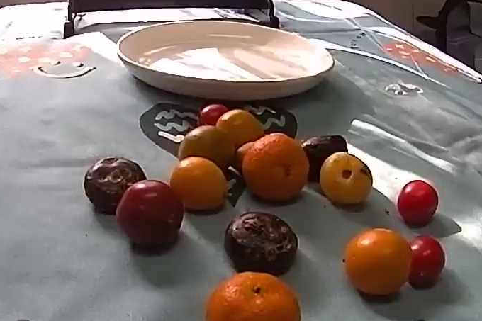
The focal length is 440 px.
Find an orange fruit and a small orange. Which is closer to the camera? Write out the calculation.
Orange fruit: pixel (252, 313), depth ≈ 18.5 cm
Small orange: pixel (276, 166), depth ≈ 28.7 cm
Comparison: 18.5 < 28.7
Answer: orange fruit
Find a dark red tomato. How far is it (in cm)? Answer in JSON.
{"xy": [429, 258], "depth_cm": 23.5}
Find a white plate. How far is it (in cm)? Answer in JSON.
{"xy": [225, 61], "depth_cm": 53.1}
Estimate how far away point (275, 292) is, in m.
0.196
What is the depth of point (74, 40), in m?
0.586
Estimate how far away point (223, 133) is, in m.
0.321
